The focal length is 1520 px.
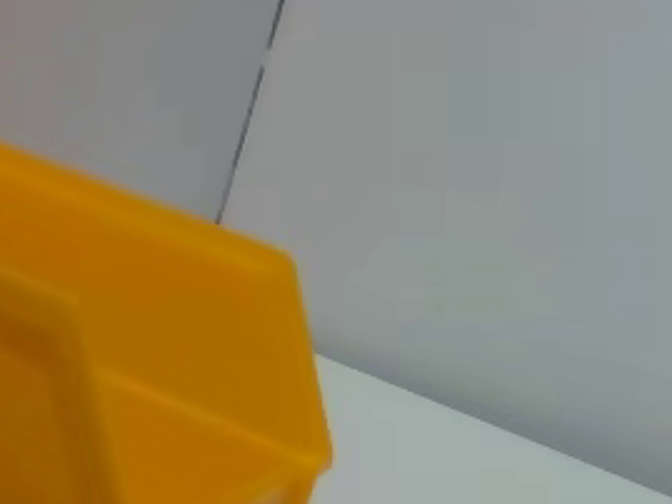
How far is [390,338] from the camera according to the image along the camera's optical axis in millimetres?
865

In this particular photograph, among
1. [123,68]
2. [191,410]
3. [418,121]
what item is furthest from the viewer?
[418,121]

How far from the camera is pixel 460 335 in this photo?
0.853m

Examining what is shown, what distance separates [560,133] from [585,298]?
3.59 inches

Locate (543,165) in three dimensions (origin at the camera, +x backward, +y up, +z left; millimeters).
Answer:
(-830, 47, -113)

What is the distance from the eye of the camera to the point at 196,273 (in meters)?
0.526

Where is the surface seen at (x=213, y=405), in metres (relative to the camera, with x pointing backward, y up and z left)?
(-0.528, -0.054, 0.043)

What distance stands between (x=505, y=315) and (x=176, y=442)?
0.351 metres

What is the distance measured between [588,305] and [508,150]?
0.314ft

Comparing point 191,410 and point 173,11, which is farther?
point 173,11

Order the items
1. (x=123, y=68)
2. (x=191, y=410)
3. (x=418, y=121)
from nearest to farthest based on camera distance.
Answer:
(x=191, y=410) → (x=123, y=68) → (x=418, y=121)

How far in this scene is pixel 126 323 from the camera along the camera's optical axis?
534mm

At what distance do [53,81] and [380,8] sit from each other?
0.749 ft

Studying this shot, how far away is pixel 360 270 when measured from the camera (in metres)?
0.866

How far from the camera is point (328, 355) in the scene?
2.880 feet

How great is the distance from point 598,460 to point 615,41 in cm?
23.0

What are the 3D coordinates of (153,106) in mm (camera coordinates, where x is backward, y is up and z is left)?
(-775, 74, 92)

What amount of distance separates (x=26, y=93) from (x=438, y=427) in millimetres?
273

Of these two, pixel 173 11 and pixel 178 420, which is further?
pixel 173 11

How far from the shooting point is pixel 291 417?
1.712 feet

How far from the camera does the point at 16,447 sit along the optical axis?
399 mm

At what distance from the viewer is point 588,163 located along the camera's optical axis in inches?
32.41

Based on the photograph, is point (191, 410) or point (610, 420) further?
point (610, 420)
